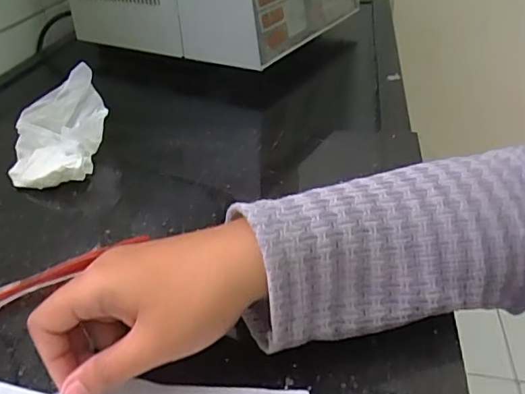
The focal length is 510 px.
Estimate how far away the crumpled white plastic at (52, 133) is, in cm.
48.2
